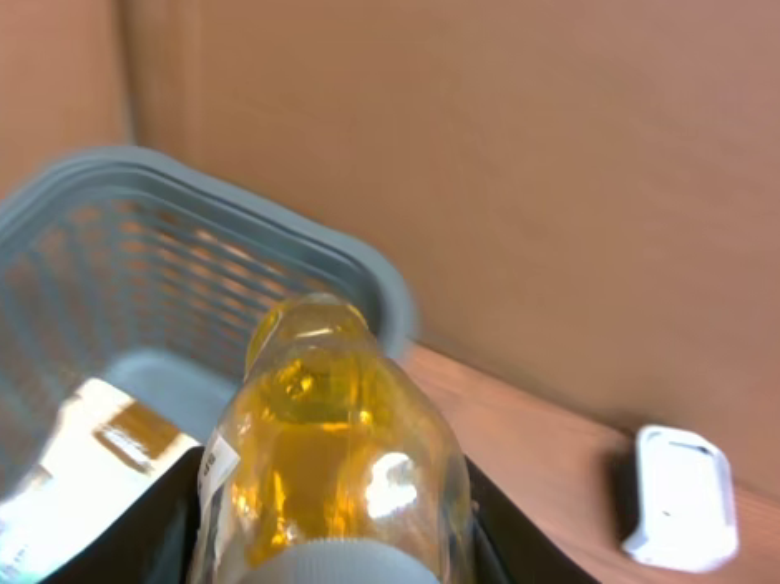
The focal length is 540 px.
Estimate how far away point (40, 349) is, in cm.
46.2
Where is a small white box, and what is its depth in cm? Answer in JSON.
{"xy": [682, 540], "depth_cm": 54.5}
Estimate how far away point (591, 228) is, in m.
0.51
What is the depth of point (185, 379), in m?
0.59
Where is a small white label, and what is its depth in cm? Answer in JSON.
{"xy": [221, 458], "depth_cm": 8.1}
